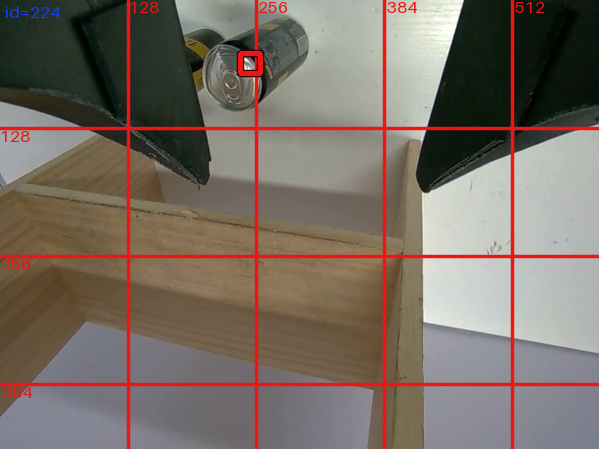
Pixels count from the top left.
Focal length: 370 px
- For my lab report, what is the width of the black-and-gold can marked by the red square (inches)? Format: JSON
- {"result_in": 2.0}
